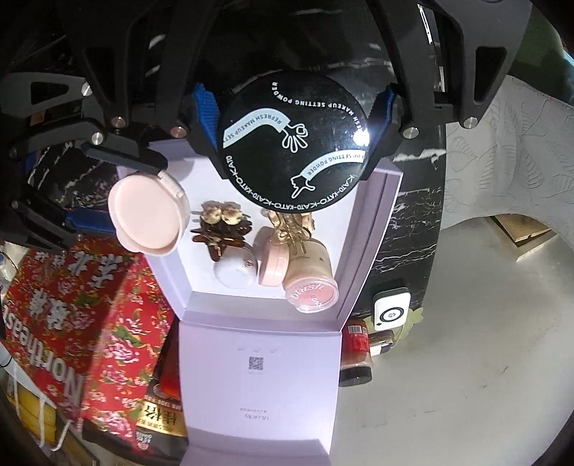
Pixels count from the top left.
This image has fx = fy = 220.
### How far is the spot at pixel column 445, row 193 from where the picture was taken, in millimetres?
507

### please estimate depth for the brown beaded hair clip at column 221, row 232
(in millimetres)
201

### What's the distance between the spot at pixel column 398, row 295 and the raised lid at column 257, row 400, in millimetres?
251

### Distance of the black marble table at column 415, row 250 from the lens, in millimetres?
261

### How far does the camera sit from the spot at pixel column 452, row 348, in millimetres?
347

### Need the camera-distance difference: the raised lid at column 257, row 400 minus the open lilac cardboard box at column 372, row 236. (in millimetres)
43

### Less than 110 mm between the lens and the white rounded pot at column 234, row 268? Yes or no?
No.

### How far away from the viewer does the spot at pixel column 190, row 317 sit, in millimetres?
266

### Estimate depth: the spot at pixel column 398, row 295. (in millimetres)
292

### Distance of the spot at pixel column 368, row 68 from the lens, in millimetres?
137

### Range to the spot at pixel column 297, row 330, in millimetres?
270

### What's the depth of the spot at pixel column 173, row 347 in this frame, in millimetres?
309

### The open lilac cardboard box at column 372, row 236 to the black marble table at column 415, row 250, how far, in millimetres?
115

